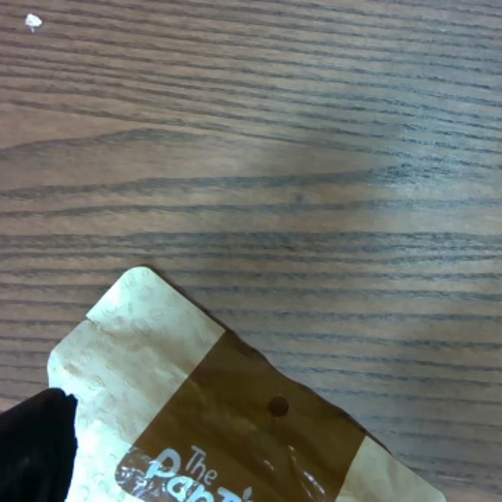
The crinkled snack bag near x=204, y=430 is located 7.9 centimetres from the end effector's fingertips.
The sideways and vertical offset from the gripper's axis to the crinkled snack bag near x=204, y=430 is 3.8 centimetres left and 5.2 centimetres down.
